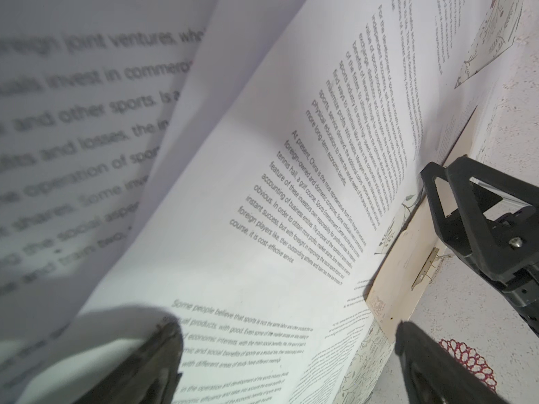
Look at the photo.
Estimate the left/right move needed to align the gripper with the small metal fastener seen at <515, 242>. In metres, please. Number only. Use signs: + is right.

+0.150

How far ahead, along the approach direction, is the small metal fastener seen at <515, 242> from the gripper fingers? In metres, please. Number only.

0.063

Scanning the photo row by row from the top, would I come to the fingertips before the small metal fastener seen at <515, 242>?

no

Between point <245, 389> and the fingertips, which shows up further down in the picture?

point <245, 389>

